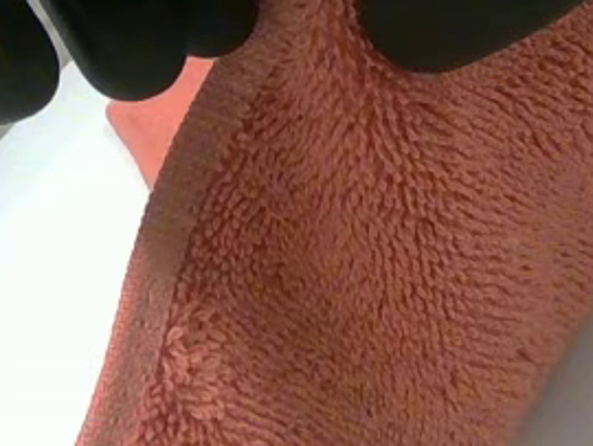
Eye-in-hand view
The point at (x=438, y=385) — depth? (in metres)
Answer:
0.144 metres
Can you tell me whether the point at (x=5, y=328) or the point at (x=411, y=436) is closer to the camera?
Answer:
the point at (x=411, y=436)
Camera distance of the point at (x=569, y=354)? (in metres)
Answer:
0.164 metres
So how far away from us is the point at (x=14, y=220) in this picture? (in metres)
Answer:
0.499 metres
